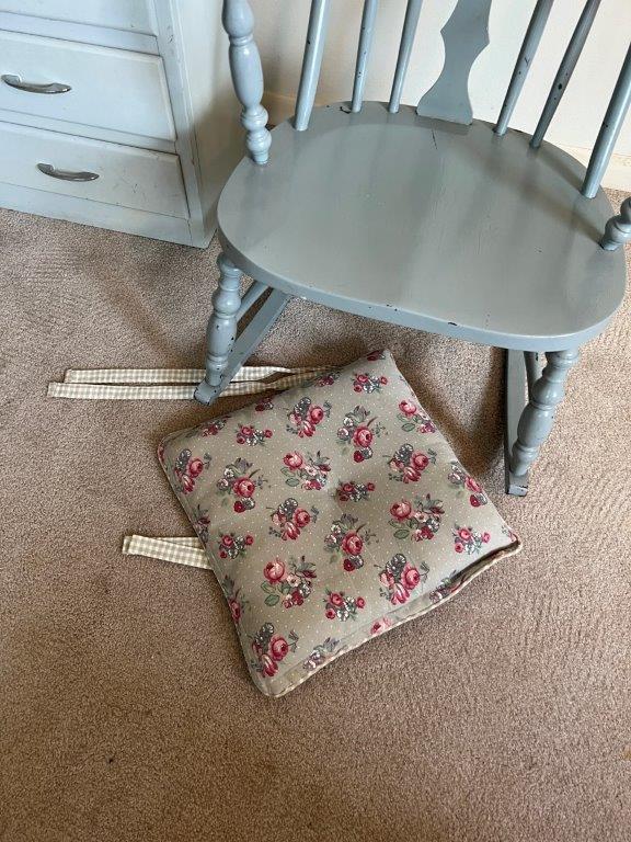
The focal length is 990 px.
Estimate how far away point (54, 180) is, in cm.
155.6
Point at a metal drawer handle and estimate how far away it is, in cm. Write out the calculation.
Position in the image: (66, 173)
Edge pixels: (37, 168), (96, 178)
Size in pixels = sqrt((96 - 37)**2 + (178 - 168)**2) = 60 px
Physical size ~ 9.2 cm
Distance from the camera = focal length * physical size / size in pixels = 990 * 9.2 / 60 = 151.8 cm
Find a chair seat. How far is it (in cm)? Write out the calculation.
Position in the image: (428, 227)
Edge pixels: (228, 184), (622, 270)
Size in pixels = sqrt((622 - 228)**2 + (270 - 184)**2) = 403 px
Physical size ~ 48.8 cm
Distance from the camera = focal length * physical size / size in pixels = 990 * 48.8 / 403 = 119.9 cm
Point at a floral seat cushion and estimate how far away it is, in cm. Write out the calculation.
Position in the image: (330, 515)
Edge pixels: (198, 535), (481, 492)
Size in pixels = sqrt((481 - 198)**2 + (535 - 492)**2) = 286 px
Physical size ~ 37.9 cm
Distance from the camera = focal length * physical size / size in pixels = 990 * 37.9 / 286 = 131.2 cm
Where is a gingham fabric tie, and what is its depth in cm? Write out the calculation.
Position in the image: (171, 383)
Edge pixels: (48, 387), (327, 370)
Size in pixels = sqrt((327 - 48)**2 + (387 - 370)**2) = 280 px
Physical size ~ 41.8 cm
Distance from the camera = focal length * physical size / size in pixels = 990 * 41.8 / 280 = 147.8 cm
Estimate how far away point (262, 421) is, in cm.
138.7
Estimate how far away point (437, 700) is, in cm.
126.4
